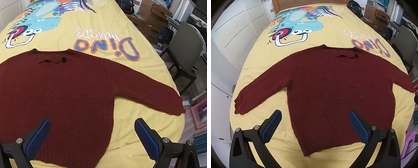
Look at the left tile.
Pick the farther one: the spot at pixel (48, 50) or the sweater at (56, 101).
The spot at pixel (48, 50).
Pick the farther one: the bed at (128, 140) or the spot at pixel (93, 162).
The bed at (128, 140).
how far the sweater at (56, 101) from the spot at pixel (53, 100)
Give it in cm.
1.2 cm.
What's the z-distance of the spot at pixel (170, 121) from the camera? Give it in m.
0.341 m.
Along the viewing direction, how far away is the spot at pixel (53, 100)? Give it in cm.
29.2 cm.
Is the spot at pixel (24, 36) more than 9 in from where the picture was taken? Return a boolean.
True
